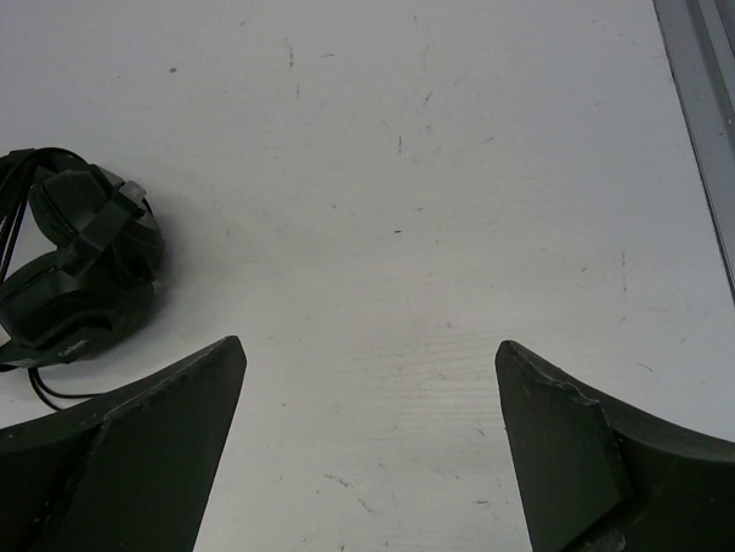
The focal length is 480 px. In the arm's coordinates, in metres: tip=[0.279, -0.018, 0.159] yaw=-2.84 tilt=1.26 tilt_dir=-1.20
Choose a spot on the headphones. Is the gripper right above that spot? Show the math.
Headphones: at (79, 298)
Where the gripper would land: (428, 412)
Gap right in the image: about -0.200 m
Gap up in the image: about 0.062 m
Image right, in the arm's axes = (cos(yaw), sin(yaw)) = (cos(-2.84), sin(-2.84)) = (-0.955, -0.297)
Image up, in the arm's axes = (-sin(yaw), cos(yaw)) = (0.297, -0.955)
Move = gap right * image right + gap up * image up = -0.200 * (-0.955, -0.297) + 0.062 * (0.297, -0.955) = (0.209, 0.000) m
Target = tip + move = (0.279, -0.018) + (0.209, 0.000) = (0.488, -0.018) m
Length of the move = sqrt(0.209^2 + 0.000^2) = 0.209 m
Lined up (within 0.02 m)? 0.209 >= 0.02, so no
